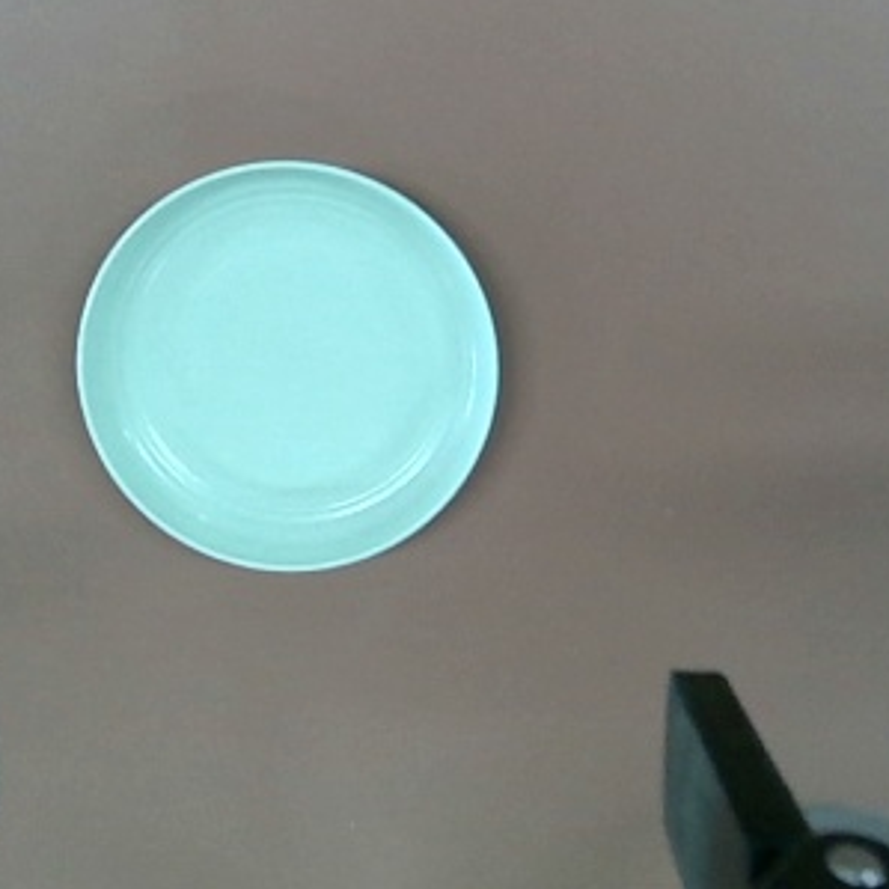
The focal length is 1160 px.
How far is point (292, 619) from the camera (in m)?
0.589
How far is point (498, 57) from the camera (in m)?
0.542
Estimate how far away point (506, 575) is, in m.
0.583
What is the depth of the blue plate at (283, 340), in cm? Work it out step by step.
Actual size ~ 19.9 cm
Edges: (78, 365), (498, 365)
Apparent size = 498 - 78 = 420 px
Depth = focal length * actual size / apparent size = 1160 * 19.9 / 420 = 55.0 cm
